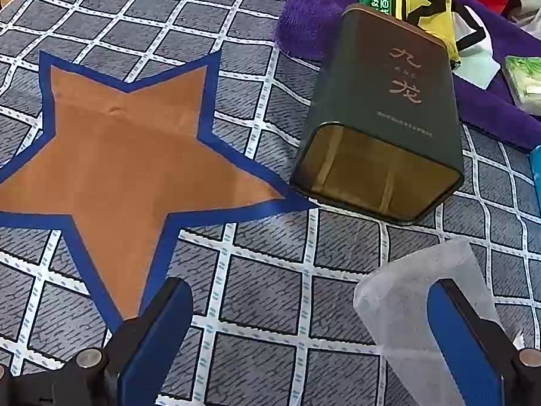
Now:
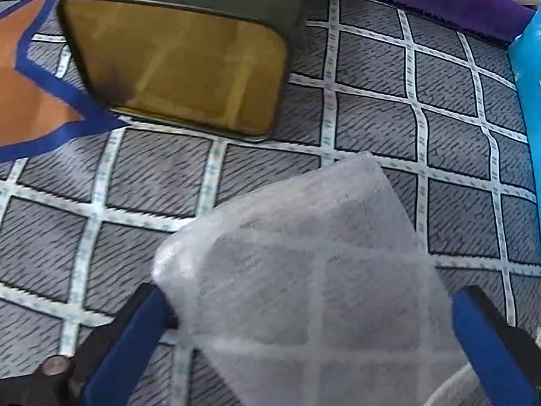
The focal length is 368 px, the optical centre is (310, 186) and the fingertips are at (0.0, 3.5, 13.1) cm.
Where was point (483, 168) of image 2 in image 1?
[519, 242]
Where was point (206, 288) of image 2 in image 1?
[388, 319]
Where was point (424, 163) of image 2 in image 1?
[489, 240]
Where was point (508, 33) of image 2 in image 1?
[531, 143]
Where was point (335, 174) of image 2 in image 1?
[449, 249]
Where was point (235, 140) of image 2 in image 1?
[389, 223]
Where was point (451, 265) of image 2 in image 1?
[505, 302]
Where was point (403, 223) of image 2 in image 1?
[480, 278]
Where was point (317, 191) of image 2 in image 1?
[440, 259]
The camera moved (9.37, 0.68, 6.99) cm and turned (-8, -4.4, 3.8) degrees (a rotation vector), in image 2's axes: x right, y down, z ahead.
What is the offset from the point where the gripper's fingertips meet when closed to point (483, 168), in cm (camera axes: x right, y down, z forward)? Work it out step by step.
Match in image 1: (519, 242)
Lens distortion: too large to triangulate
Estimated depth ≈ 16.5 cm
Right of the camera ≈ 8.4 cm
Down from the camera ≈ -0.9 cm
Offset = (right, down, depth) - fingertips = (8.4, -0.9, 16.5) - (0.0, 3.5, 13.1) = (8.4, -4.4, 3.4) cm
Is that point where the fingertips would close? no
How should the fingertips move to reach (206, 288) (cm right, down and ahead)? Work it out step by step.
Match in image 1: (388, 319)
Lens distortion: small
Corrected for the turn = (388, 319) rotated by (8, 4.4, -3.8) degrees = (421, 259)
Disparity in x = 421 - 206 = 215 px
Pixels from centre = 421 - 310 = 111 px
Depth = (focal length × move right - pixels from centre × move ahead) / disparity = (368 × 9.37 - 111 × 6.99) / 215 = (3448.16 - 775.89) / 215 = 2672.27 / 215 = 12.4 cm
Right of the camera ≈ -3.7 cm
Down from the camera ≈ 3.6 cm
Offset = (right, down, depth) - fingertips = (-3.7, 3.6, 12.4) - (0.0, 3.5, 13.1) = (-3.7, 0.1, -0.7) cm
Is that point where the fingertips would close? maybe
